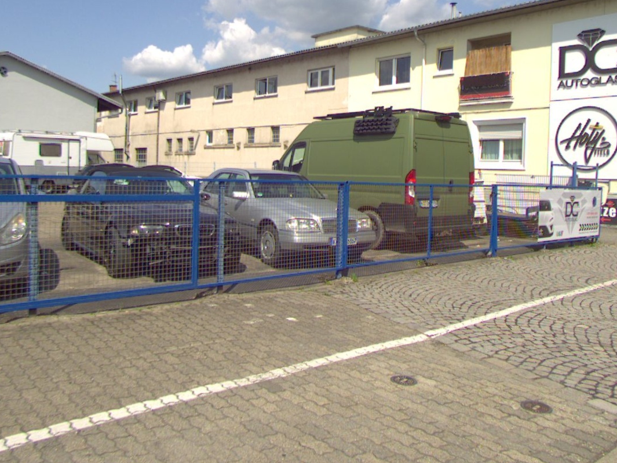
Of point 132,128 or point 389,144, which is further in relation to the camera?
point 132,128

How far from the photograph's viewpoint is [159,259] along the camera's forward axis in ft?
22.8

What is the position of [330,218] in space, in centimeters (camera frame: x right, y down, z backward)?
(32, -19, -862)

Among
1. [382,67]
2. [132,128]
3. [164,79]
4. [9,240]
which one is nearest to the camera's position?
[9,240]

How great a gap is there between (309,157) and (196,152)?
25.2 metres

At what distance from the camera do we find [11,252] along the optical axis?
5.63 meters

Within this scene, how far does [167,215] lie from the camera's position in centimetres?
597

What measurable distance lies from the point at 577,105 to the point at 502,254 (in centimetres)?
1060

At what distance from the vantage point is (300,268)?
8455 mm

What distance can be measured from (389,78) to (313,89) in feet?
14.0

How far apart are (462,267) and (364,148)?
307 centimetres

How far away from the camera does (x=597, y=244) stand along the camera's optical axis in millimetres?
13081

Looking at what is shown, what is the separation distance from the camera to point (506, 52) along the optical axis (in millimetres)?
20423

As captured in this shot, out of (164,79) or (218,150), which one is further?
(164,79)

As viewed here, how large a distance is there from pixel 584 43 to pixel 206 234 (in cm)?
1637

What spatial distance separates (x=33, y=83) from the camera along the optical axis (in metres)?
31.3

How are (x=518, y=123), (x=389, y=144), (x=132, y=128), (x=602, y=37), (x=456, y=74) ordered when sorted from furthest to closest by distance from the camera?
(x=132, y=128) > (x=456, y=74) > (x=518, y=123) > (x=602, y=37) > (x=389, y=144)

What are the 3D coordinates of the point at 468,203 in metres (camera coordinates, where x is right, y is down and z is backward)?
(3.10, -0.53, -11.34)

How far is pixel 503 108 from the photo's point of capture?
2093 cm

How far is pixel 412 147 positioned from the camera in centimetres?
1015

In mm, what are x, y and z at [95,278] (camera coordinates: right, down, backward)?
(-2627, 554, -7054)

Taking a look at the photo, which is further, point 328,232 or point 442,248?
point 442,248

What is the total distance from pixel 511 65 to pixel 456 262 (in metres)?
13.4
